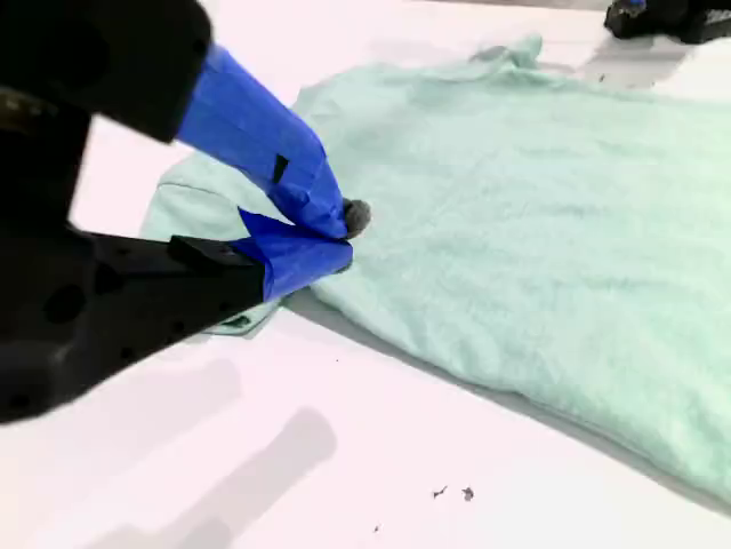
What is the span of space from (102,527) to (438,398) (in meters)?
0.087

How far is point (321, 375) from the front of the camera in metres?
0.147

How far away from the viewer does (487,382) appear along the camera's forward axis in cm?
13.9

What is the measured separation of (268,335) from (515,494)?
8.8 centimetres

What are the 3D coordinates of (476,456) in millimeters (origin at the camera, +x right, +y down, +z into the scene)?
(22, 54, 127)

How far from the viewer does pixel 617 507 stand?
0.385 feet

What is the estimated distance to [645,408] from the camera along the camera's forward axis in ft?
0.426

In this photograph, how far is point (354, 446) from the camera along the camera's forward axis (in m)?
0.130

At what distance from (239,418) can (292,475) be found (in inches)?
0.95

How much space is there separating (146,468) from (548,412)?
106 millimetres

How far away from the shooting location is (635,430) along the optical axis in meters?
0.126

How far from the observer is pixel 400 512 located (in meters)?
0.117

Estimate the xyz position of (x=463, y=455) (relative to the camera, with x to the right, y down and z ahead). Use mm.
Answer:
(19, 54, 127)

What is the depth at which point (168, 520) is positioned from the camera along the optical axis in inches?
4.62

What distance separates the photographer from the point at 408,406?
138 mm

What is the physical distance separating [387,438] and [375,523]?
2.2 centimetres

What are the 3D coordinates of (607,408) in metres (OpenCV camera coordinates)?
(0.056, 0.041, 0.129)

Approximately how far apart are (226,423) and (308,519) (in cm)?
3.7
